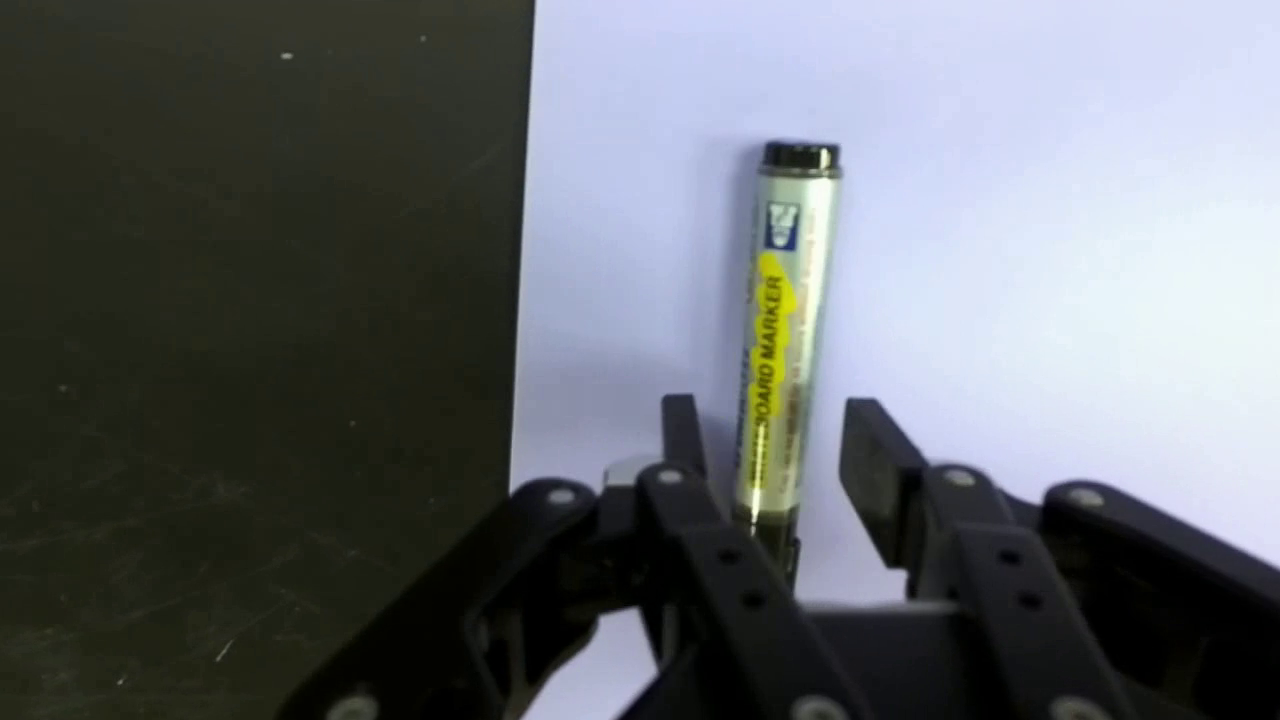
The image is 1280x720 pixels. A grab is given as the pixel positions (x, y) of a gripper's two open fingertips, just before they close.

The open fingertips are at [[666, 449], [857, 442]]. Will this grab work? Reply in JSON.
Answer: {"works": true}

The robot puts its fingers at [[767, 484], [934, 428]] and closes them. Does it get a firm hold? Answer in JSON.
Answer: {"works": false, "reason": "finger_hits_object"}

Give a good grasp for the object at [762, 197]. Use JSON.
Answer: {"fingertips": [[693, 361], [852, 359]]}

